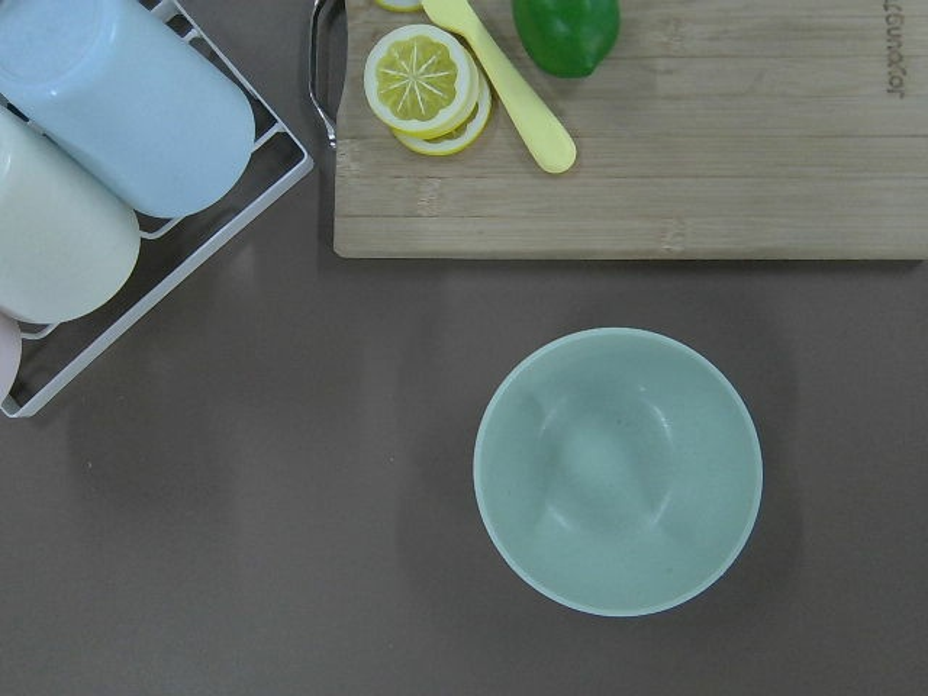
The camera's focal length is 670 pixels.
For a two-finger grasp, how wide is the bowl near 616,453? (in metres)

around 0.136 metres

